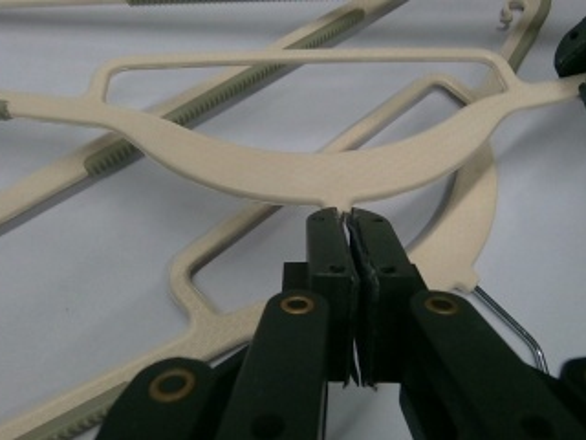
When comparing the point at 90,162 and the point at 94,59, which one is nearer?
the point at 90,162

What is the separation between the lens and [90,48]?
180 millimetres

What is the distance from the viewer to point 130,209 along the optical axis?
5.66 inches

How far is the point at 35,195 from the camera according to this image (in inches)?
5.57

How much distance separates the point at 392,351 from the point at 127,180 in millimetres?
116

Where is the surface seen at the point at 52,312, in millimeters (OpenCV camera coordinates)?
(-75, 29, 125)

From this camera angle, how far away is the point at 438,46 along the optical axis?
19.9 centimetres

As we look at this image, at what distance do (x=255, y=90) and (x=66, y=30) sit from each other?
9.3 cm

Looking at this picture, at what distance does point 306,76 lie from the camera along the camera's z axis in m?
0.182

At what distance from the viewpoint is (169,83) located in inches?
6.83

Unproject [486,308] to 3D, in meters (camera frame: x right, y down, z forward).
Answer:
(0.067, 0.031, 0.136)

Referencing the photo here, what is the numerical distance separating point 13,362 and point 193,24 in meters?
0.159

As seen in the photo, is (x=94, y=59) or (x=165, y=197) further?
(x=94, y=59)

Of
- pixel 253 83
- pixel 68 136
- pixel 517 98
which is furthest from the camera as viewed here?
pixel 253 83

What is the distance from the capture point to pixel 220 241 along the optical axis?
0.457 ft

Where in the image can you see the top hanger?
(299, 169)

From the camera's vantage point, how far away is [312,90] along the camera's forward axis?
17.8 cm

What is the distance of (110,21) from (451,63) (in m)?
0.166
